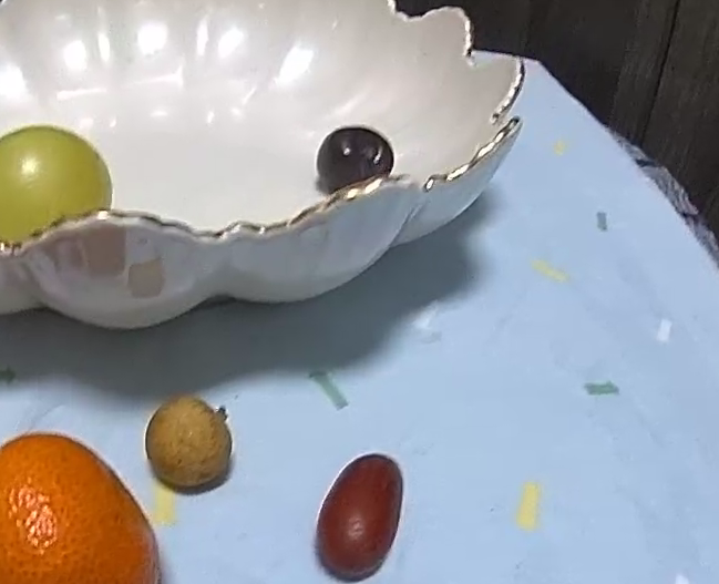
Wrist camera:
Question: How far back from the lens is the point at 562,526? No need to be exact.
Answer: about 170 millimetres

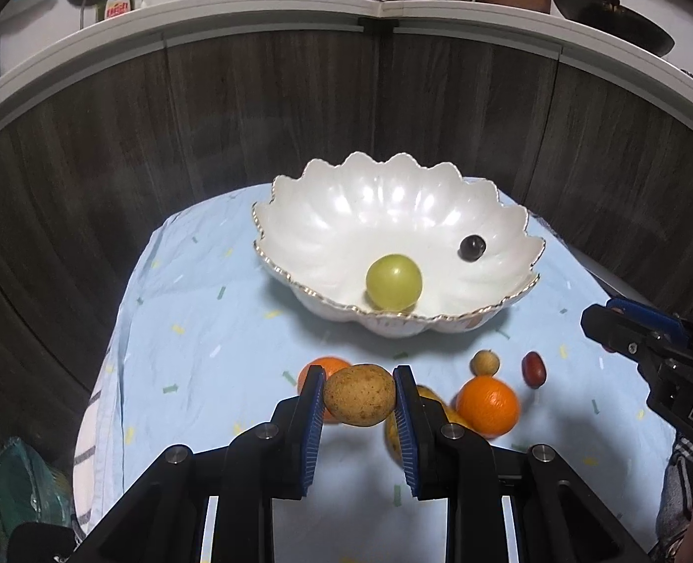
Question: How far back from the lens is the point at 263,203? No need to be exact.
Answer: about 287 millimetres

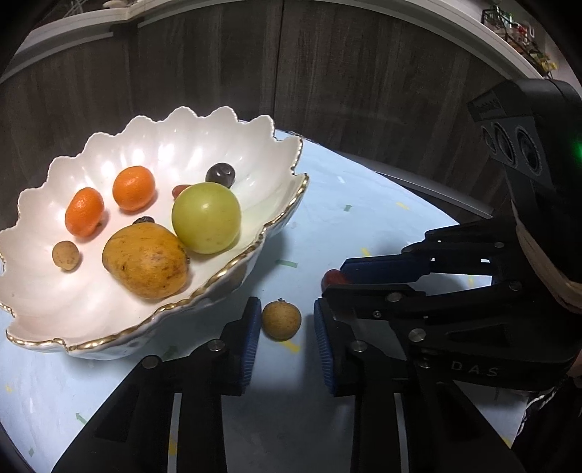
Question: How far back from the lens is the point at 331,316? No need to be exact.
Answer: about 100 millimetres

